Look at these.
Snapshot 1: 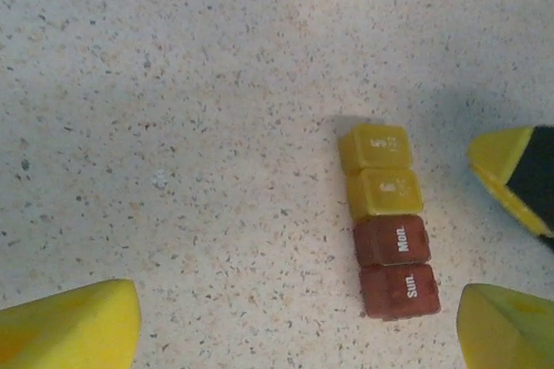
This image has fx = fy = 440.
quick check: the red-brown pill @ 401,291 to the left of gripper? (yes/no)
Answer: No.
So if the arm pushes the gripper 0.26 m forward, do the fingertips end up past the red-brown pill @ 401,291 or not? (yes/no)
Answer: Yes.
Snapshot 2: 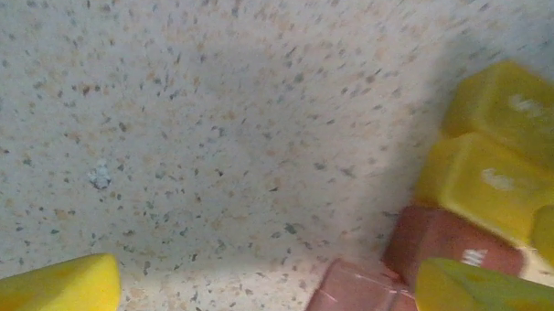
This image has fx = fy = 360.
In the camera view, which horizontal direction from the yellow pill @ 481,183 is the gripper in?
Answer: left
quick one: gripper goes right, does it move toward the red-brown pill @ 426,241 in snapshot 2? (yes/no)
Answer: Yes.
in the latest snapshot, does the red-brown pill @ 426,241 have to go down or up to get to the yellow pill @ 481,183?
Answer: up
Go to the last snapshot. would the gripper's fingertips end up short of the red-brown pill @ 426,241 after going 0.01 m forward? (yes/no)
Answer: Yes.
